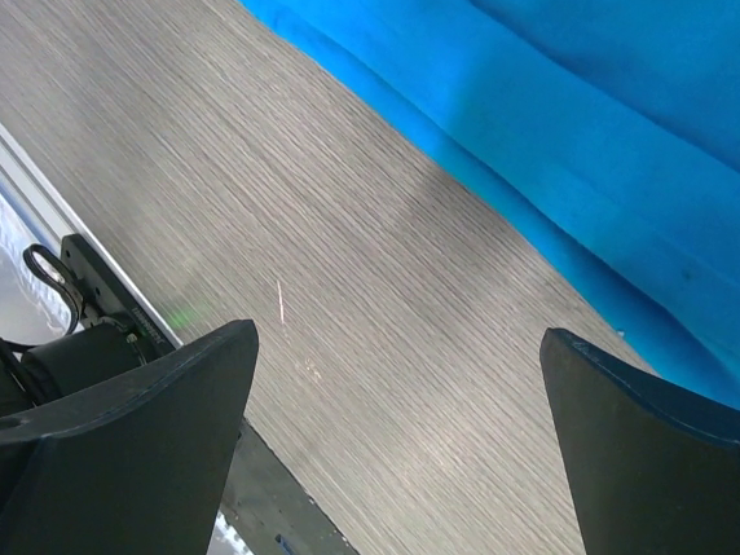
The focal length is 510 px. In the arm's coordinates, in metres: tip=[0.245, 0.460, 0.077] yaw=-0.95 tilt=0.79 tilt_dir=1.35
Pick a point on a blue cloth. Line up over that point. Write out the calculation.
Blue cloth: pixel (629, 108)
Going straight down, the gripper lands at: (481, 284)
Offset right in the image ≈ 0.046 m
Offset up in the image ≈ 0.064 m
Image right, in the arm's axes = (cos(yaw), sin(yaw)) = (cos(-0.95), sin(-0.95)) = (0.582, -0.813)
Image up, in the arm's axes = (-sin(yaw), cos(yaw)) = (0.813, 0.582)
Move = offset right × image right + offset up × image up = 0.046 × (0.582, -0.813) + 0.064 × (0.813, 0.582) = (0.079, 0.000) m
Target = tip + move = (0.245, 0.460) + (0.079, 0.000) = (0.324, 0.460) m
Distance to move = √(0.079² + 0.000²) = 0.079 m
Already lined up (within 0.02 m)? 0.079 ≥ 0.02, so no
